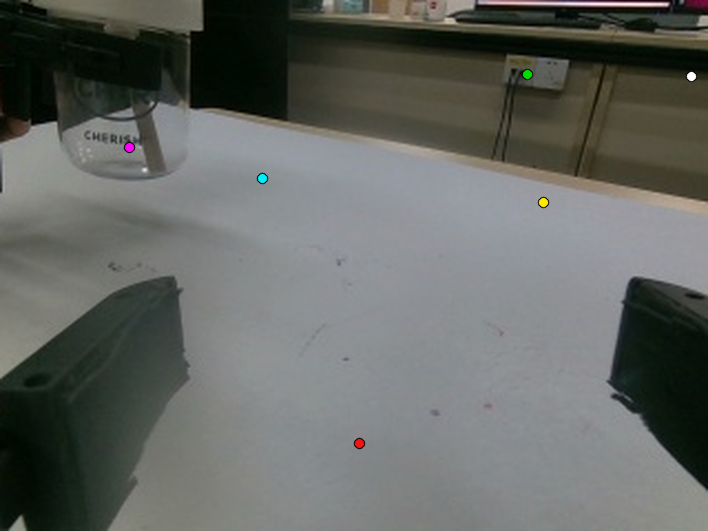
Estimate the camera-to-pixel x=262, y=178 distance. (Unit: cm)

41.1 cm.

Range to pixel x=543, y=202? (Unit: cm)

38.3 cm.

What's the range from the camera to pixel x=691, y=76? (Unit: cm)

119.5 cm.

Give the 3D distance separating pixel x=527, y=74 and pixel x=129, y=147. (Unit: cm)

134.1 cm.

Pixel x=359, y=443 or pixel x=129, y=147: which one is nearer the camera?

Pixel x=359, y=443.

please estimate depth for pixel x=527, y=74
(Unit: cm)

136.0 cm.

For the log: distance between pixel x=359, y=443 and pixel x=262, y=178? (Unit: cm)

28.7 cm.

